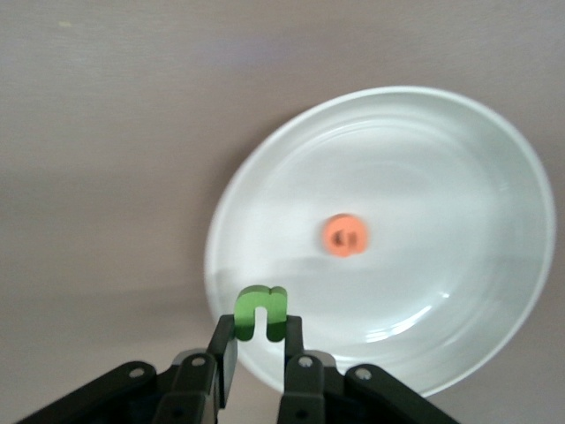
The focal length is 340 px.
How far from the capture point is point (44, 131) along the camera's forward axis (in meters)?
0.182

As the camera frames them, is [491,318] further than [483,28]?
Yes

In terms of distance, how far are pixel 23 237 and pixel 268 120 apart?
15.8cm

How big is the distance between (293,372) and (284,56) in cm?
15.2

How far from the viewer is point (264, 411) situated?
247 mm

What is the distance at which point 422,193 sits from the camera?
0.205 meters

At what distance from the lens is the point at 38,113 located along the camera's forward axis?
179mm

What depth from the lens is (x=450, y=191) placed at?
205mm

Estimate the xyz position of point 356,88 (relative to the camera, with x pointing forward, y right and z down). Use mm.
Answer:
(189, 40, -69)

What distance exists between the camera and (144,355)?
0.741 feet

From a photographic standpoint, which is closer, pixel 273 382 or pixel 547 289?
pixel 273 382

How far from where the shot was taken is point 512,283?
8.47 inches

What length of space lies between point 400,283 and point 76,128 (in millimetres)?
212

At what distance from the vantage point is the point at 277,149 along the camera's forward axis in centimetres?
17.9

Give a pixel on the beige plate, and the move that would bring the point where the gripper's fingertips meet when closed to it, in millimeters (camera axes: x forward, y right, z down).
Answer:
(442, 177), offset (38, 105, -81)

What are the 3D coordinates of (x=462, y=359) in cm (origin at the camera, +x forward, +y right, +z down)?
(22.7, 11.9, 9.8)

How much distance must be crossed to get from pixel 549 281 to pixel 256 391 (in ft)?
0.714

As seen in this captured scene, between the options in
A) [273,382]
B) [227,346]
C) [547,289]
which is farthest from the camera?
[547,289]
